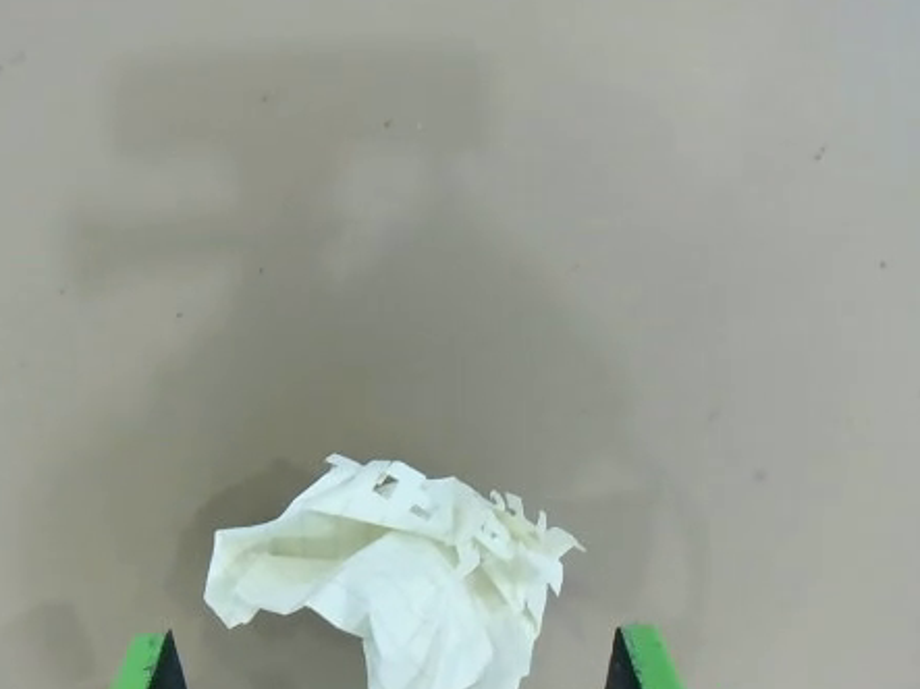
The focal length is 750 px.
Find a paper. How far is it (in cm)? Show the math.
Position in the image: (435, 571)
Opposite edges: (293, 502), (526, 672)
Apparent size = sqrt((526 - 293)^2 + (672 - 502)^2) = 288 px
Actual size ≈ 5.6 cm
Depth = focal length * actual size / apparent size = 750 * 5.6 / 288 = 14.6 cm
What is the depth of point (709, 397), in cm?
17.8
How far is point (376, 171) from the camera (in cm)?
15.2
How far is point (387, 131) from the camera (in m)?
0.15
